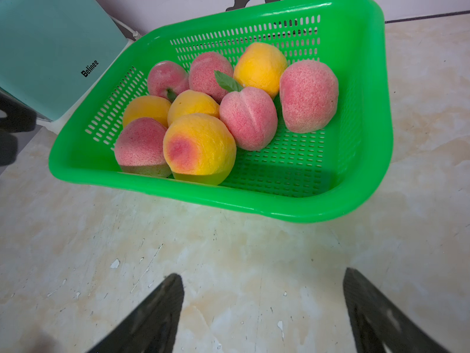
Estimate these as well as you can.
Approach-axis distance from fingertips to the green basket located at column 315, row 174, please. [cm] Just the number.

15.4

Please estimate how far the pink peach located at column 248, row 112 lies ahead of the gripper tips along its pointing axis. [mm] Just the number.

169

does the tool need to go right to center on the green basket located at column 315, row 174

yep

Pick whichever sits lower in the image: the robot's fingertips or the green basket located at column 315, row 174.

the robot's fingertips

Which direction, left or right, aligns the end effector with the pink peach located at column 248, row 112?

left

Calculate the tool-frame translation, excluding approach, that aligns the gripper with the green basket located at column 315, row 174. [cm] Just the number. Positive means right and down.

6.2, 2.4

